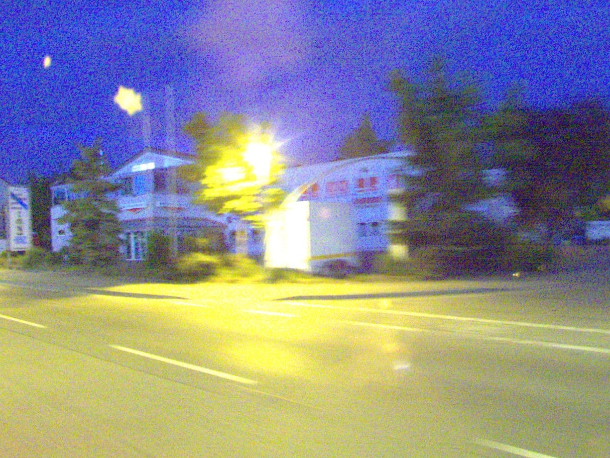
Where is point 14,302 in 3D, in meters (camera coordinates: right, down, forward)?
(-8.01, 1.97, 14.01)

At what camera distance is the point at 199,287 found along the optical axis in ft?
51.0

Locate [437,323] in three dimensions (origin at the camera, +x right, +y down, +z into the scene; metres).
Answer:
(2.34, 1.62, 8.77)

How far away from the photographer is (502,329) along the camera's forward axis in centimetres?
803

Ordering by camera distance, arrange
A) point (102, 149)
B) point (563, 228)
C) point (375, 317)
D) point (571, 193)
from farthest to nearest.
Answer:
point (102, 149)
point (563, 228)
point (571, 193)
point (375, 317)

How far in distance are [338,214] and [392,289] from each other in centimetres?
483

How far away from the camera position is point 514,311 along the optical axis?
960 cm

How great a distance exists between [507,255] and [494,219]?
69.6 inches

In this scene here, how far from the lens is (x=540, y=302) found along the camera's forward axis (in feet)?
35.2

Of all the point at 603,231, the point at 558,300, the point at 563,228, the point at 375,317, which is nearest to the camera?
the point at 375,317

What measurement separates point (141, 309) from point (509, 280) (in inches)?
400

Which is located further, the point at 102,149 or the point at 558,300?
the point at 102,149

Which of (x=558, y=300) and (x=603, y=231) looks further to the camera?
(x=603, y=231)

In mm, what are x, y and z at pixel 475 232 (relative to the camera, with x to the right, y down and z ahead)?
(5308, 100, 15441)

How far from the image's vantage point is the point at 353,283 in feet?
47.8

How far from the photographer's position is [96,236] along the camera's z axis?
919 inches

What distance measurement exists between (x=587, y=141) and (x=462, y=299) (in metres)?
11.1

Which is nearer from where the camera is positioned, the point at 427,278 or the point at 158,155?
the point at 427,278

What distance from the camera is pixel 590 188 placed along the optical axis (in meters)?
21.5

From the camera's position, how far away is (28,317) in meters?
10.7

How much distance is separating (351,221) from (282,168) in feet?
10.5

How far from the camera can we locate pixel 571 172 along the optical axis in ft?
61.0

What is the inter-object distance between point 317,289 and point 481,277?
5.37 metres
